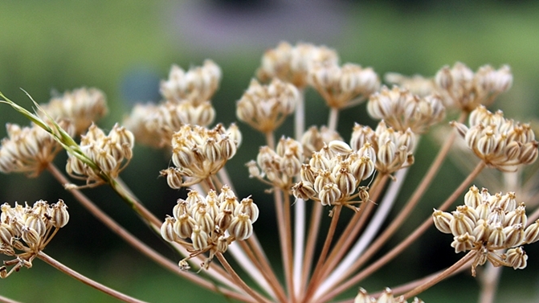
(1) Could you tell me the width of the flower head with dark tips at (491, 228) (cm)? Answer in JSON.
Solution: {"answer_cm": 1.6}
(2) From the camera, how far is the flower head with dark tips at (491, 228) (cm)? Answer in JSON.
Solution: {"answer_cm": 15.0}
(3) please estimate depth for the reddish-brown stem at (401, 244)
(in cm) Answer in JSON.
Solution: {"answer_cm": 17.7}
(4) Find the real distance, not the image one, between the flower head with dark tips at (491, 228) and the reddish-brown stem at (401, 244). (in cm) Answer in JSON.
Solution: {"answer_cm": 2.9}
